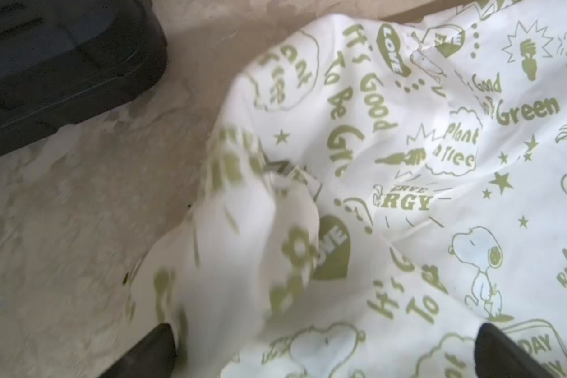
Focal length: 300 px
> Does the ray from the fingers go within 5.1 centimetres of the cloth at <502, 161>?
no
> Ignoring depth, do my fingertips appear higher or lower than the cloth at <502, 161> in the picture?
In the picture, the fingertips appear lower than the cloth at <502, 161>.
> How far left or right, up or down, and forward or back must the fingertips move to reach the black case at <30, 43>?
Looks like 14.2 centimetres to the left, 7.3 centimetres up and 9.4 centimetres forward.
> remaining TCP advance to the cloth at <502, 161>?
Looks like 11.8 centimetres.
